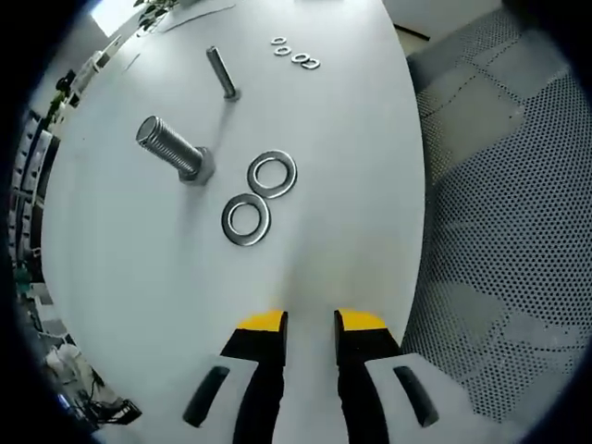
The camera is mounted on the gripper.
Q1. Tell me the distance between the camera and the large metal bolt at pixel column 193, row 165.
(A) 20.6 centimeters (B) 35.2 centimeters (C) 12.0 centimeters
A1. (C)

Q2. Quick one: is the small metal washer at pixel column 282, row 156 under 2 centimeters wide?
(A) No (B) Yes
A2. (A)

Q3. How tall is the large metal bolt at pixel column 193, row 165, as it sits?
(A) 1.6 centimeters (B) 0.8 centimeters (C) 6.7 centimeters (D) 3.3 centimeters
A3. (C)

